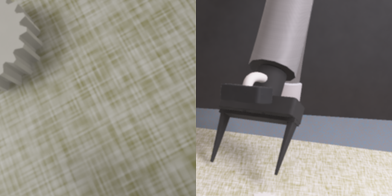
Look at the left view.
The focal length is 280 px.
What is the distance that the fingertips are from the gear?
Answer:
roughly 7 cm
